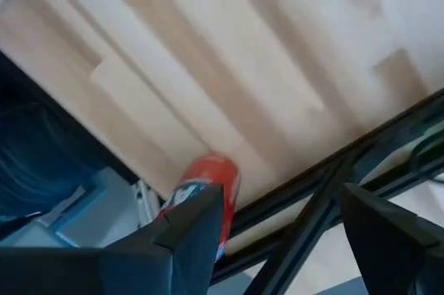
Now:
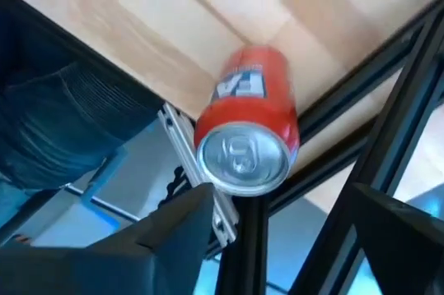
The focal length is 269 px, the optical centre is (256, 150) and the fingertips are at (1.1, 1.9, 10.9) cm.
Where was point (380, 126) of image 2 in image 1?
[288, 235]
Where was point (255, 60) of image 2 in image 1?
[210, 174]
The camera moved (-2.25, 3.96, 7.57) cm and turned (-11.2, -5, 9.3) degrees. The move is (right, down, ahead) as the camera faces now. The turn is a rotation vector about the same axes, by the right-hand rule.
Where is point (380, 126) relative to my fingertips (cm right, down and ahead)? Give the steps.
Match in image 1: (288, 235)
Lens distortion: small
Without the rotation = (288, 235) rotated by (11.2, 5, -9.3) degrees = (319, 173)
Disparity in x = 319 - 380 = -61 px
Pixels from centre = 319 - 256 = 63 px
Depth = (focal length * move right - pixels from centre * move ahead) / disparity = (269 * (-2.25) - 63 * 7.57) / (-61) = (-605.25 - 476.91) / (-61) = -1082.16 / (-61) = 17.7 cm
Right of the camera = (x - centre x) * depth / focal length = (380 - 256) * 17.7 / 269 = 8.2 cm
Down from the camera = (y - centre y) * depth / focal length = (126 - 150) * 17.7 / 269 = -1.6 cm
Offset = (right, down, depth) - fingertips = (8.2, -1.6, 17.7) - (1.1, 1.9, 10.9) = (7.1, -3.5, 6.8) cm
If I closed now, would that point be between the fingertips? no
